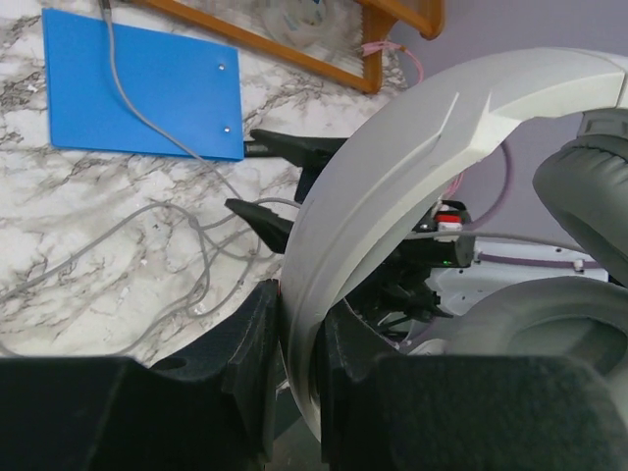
the spot at pixel (224, 223) distance from viewpoint = 21.2 in
camera range to the spot at pixel (308, 272) = 4.2 in
the spot at pixel (586, 104) camera distance = 3.6 in
the spot at pixel (190, 145) camera distance = 19.7 in
the spot at pixel (271, 372) depth = 4.0 in
larger camera distance the spot at pixel (115, 287) or the spot at pixel (1, 274) = the spot at pixel (115, 287)
